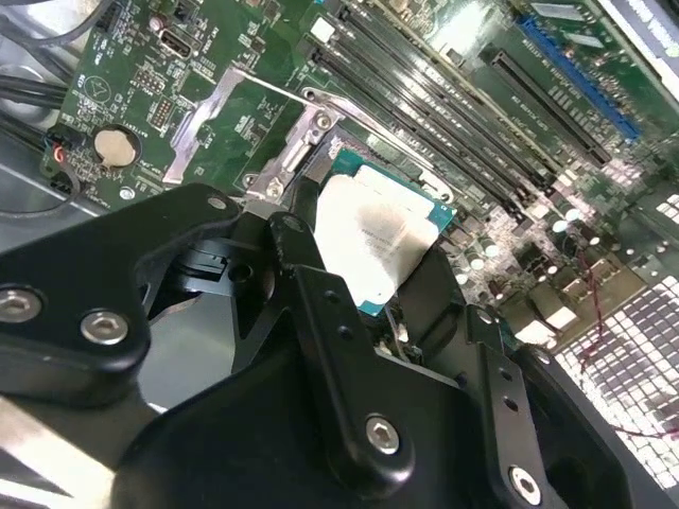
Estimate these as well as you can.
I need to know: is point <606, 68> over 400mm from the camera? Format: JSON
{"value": false}
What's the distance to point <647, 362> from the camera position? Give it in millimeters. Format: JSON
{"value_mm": 219}
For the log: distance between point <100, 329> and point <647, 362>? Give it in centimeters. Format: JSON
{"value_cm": 25.8}
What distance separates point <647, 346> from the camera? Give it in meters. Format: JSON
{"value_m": 0.222}
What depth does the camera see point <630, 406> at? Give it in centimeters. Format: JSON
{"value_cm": 21.5}
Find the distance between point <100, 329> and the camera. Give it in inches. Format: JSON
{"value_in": 2.4}
